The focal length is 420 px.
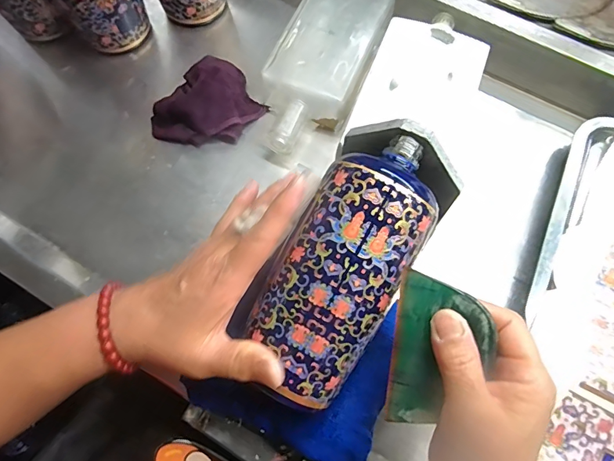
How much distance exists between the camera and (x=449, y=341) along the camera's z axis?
23.8 cm

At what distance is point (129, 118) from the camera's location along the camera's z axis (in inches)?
17.84

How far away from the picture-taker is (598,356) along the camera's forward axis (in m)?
0.337

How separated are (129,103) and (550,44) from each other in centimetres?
45.1

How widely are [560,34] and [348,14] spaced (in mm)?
227

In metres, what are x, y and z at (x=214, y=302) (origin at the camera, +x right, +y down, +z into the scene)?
(-0.057, 0.044, 0.257)

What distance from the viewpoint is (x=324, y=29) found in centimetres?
42.8

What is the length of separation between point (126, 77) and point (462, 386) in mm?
453

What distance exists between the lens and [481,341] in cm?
24.5

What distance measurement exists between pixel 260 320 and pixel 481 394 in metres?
0.135

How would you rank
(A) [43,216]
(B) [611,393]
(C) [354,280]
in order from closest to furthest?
(C) [354,280]
(B) [611,393]
(A) [43,216]

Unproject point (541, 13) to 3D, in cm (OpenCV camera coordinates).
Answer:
(25.7, -23.7, 46.1)

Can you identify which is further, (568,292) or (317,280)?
(568,292)

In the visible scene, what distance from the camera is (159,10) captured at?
1.638 ft

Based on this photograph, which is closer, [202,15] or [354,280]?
[354,280]

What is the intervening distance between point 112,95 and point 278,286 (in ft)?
1.082

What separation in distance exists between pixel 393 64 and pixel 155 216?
27.8 centimetres

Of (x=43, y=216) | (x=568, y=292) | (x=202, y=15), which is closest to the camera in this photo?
(x=568, y=292)

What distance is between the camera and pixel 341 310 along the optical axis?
0.833ft

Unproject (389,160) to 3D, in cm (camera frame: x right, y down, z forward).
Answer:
(5.7, -4.9, 29.4)

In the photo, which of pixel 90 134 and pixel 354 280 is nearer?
pixel 354 280

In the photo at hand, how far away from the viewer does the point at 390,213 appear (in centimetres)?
25.7

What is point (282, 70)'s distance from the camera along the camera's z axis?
0.410 m
